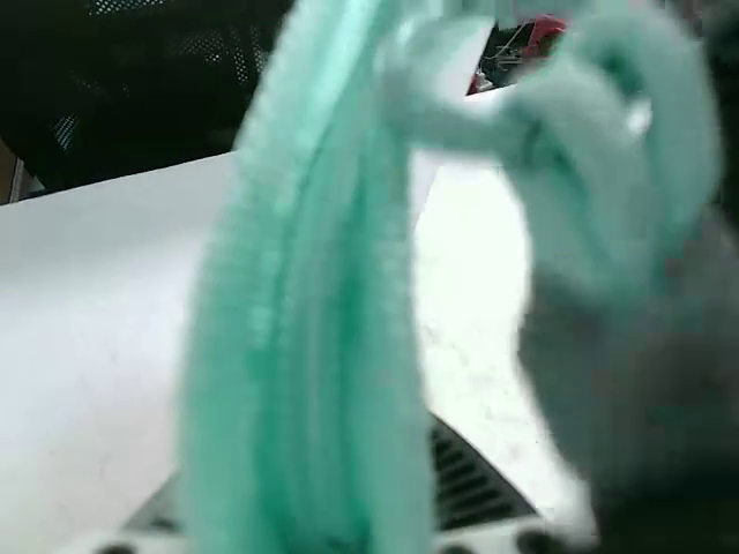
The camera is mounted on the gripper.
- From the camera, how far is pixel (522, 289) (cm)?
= 31.3
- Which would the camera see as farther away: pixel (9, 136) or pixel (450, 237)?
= pixel (9, 136)
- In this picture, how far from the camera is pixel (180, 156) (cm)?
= 51.3
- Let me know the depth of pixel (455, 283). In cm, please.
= 31.9
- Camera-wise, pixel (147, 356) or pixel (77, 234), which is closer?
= pixel (147, 356)
